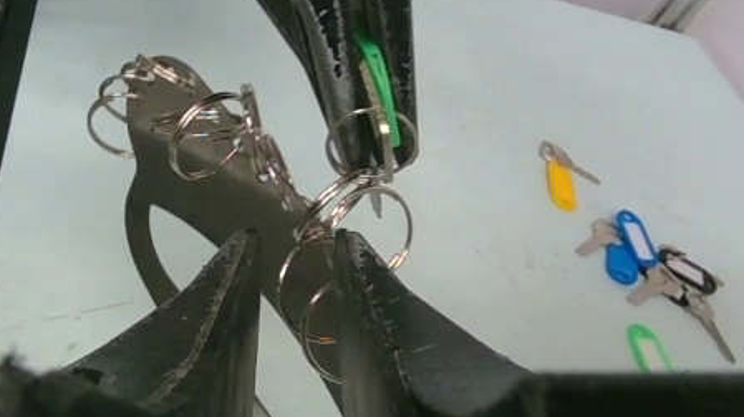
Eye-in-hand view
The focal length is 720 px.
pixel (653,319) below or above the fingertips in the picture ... below
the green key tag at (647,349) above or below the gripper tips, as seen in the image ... below
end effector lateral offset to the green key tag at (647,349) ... right 22.0 centimetres
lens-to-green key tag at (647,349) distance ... 44.7 centimetres
